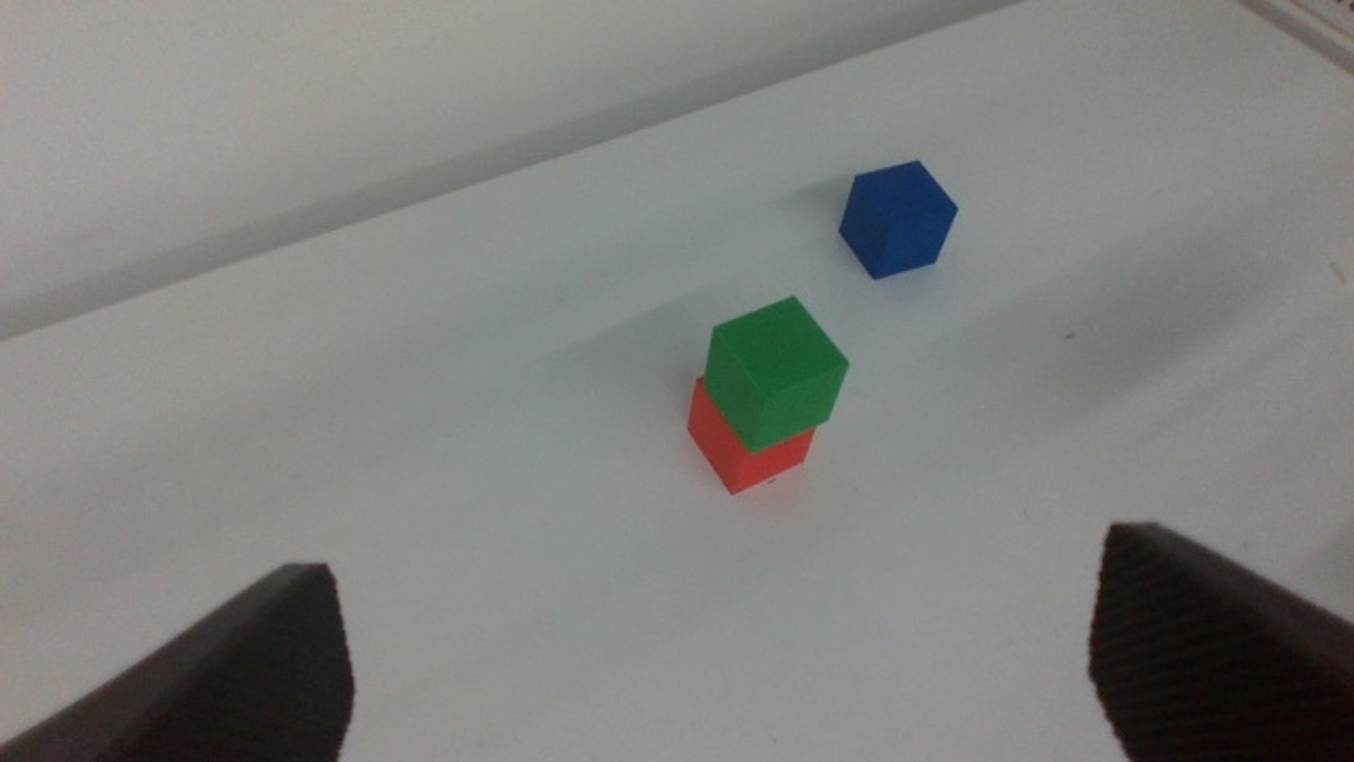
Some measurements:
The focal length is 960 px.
Operator: Which of the two, the blue cube located at (900, 208) or the green cube located at (773, 363), is further from the camera?
Robot: The blue cube
Operator: Estimate, in the real 3D scene, the distance from the blue cube located at (900, 208) to the green cube located at (773, 363).
Robot: 0.206 metres
Operator: Quick check: the blue cube located at (900, 208) wider than 0.03 metres? Write 1 for yes and 0 for no.
Robot: 1
Operator: need width of the green cube located at (773, 363)
Robot: 0.069 metres
